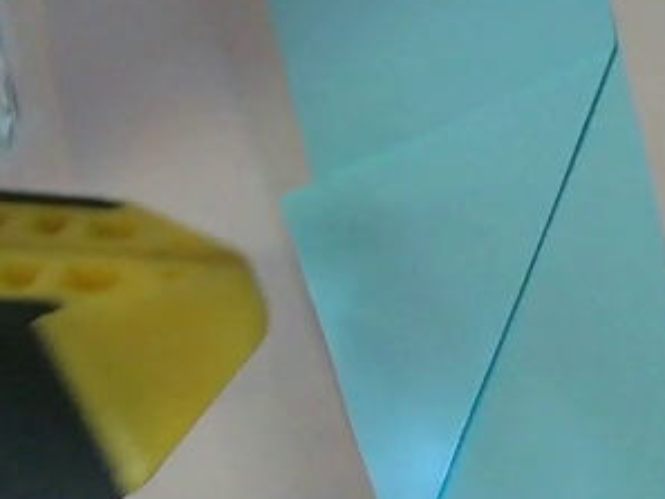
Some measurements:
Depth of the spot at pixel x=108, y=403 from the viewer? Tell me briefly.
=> About 14.4 cm from the camera.
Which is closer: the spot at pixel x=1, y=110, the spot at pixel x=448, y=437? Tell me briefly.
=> The spot at pixel x=448, y=437 is in front.
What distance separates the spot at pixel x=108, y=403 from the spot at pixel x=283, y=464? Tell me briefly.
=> My estimate is 13.3 cm.
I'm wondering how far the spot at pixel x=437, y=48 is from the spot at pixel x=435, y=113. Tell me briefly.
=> approx 1.3 cm
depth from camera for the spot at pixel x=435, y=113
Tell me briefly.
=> Somewhere near 18.4 cm.
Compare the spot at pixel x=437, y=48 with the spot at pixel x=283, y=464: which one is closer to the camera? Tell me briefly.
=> The spot at pixel x=437, y=48 is closer.
